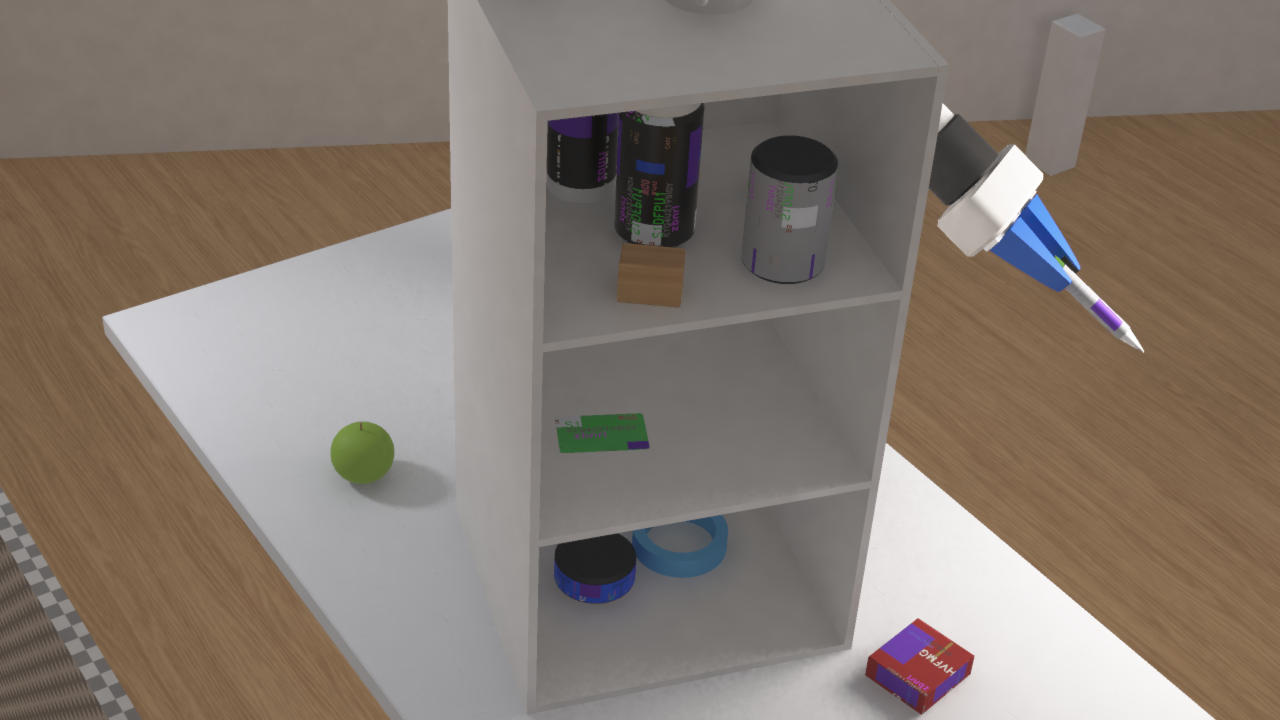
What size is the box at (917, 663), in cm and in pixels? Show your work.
Actual span ≈ 7.9 cm
Edges: (886, 642), (952, 688)
Span in pixels = √((952 - 886)² + (688 - 642)²) = 80 px
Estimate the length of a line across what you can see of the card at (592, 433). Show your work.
Actual span ≈ 8.6 cm
Edges: (557, 435), (646, 431)
Span in pixels = √((646 - 557)² + (435 - 431)²) = 89 px
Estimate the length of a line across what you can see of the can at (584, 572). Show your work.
Actual span ≈ 8.4 cm
Edges: (554, 578), (635, 563)
Span in pixels = √((635 - 554)² + (578 - 563)²) = 82 px
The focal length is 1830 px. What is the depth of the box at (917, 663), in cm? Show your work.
Depth = focal length · actual span / span in pixels = 1830 · 7.9 / 80 = 180.7 cm
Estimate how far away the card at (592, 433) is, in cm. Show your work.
Depth = focal length · actual span / span in pixels = 1830 · 8.6 / 89 = 176.8 cm
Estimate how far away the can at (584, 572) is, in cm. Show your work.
Depth = focal length · actual span / span in pixels = 1830 · 8.4 / 82 = 187.5 cm
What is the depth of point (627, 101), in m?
1.39
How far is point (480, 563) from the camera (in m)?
1.90
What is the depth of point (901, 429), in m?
3.63
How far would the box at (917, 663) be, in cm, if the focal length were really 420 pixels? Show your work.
Depth = focal length · actual span / span in pixels = 420 · 7.9 / 80 = 41.5 cm
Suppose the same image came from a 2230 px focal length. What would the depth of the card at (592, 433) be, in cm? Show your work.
Depth = focal length · actual span / span in pixels = 2230 · 8.6 / 89 = 215.5 cm
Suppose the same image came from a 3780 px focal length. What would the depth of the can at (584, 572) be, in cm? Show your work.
Depth = focal length · actual span / span in pixels = 3780 · 8.4 / 82 = 387.2 cm
